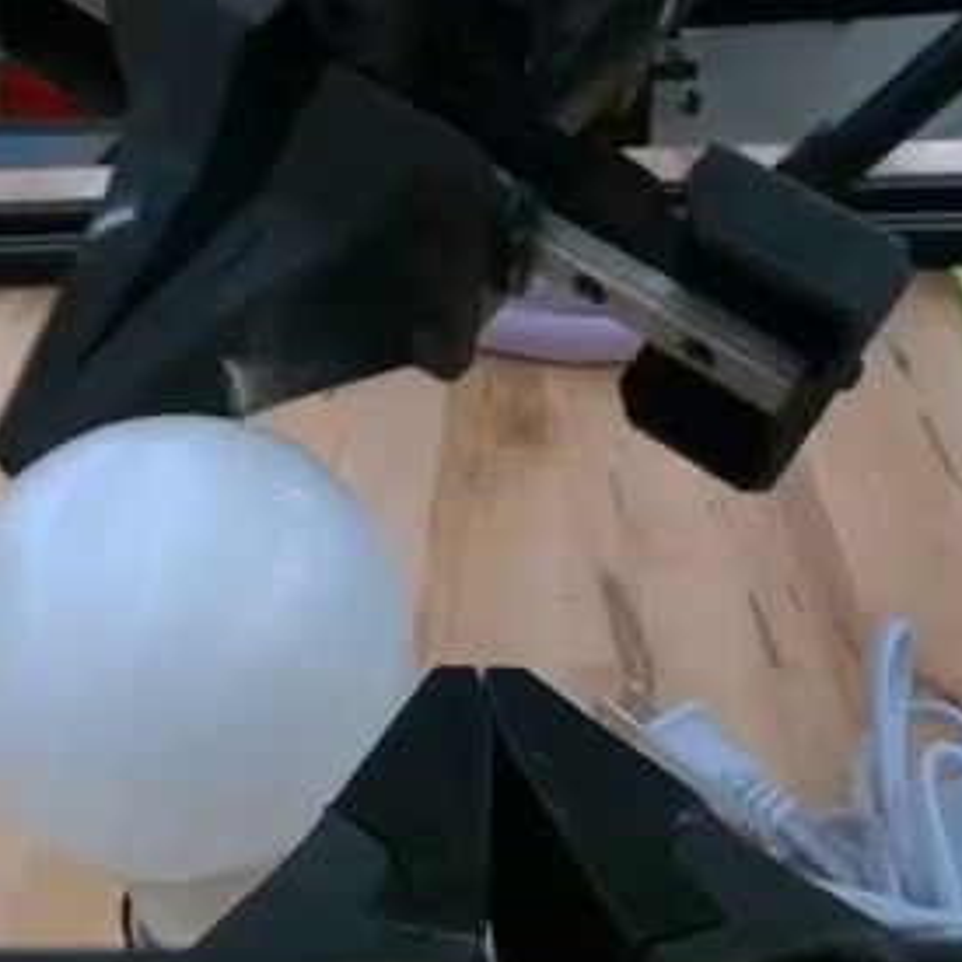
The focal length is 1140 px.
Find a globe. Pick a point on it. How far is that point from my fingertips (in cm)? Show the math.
Where the fingertips would meet: pixel (499, 723), depth ≈ 11.0 cm
Globe: pixel (180, 645), depth ≈ 12.3 cm
Ahead = object depth - fingertip depth = 12.3 - 11.0 = 1.3 cm
Right of the fingertips ≈ -3.3 cm
Down from the fingertips ≈ -0.6 cm
Straight-line distance = sqrt(ahead^2 + right^2 + down^2) = sqrt(1.3^2 + (-3.3)^2 + (-0.6)^2) = 3.6 cm
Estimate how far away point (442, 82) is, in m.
0.172
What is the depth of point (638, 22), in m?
0.194
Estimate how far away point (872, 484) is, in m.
0.390
